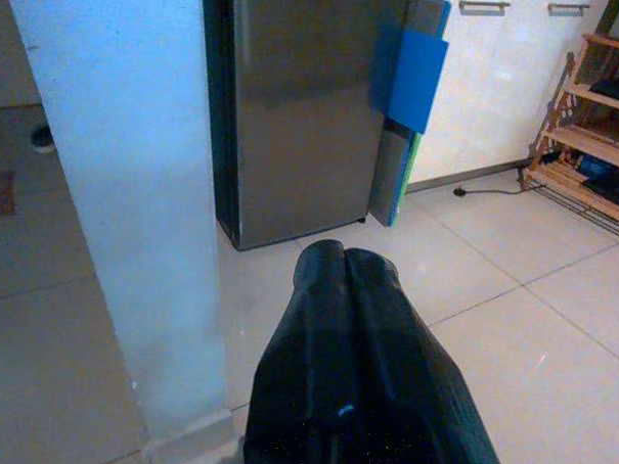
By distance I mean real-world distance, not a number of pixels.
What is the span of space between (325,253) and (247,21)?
892 millimetres

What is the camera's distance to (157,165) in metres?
0.430

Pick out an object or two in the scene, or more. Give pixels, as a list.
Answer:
- wooden rack (588,126)

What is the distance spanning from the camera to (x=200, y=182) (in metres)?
0.466

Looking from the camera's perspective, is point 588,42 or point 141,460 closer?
point 141,460

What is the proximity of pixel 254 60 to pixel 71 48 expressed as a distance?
616 mm

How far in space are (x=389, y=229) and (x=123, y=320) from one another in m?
0.973

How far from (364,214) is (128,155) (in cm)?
102.8

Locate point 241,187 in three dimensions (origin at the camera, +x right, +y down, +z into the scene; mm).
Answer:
(-175, -114, 1084)

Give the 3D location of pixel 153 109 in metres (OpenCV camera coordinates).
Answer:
(-0.149, -0.117, 0.398)

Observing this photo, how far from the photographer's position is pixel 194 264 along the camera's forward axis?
0.525 metres

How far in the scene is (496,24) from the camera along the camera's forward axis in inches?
47.07

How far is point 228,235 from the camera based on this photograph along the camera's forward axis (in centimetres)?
125.1

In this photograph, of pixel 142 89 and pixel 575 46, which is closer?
pixel 142 89

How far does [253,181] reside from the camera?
1088 millimetres

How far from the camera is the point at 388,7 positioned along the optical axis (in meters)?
0.986

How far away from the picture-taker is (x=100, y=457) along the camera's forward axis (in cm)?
74.4

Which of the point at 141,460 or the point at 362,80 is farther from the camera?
the point at 362,80
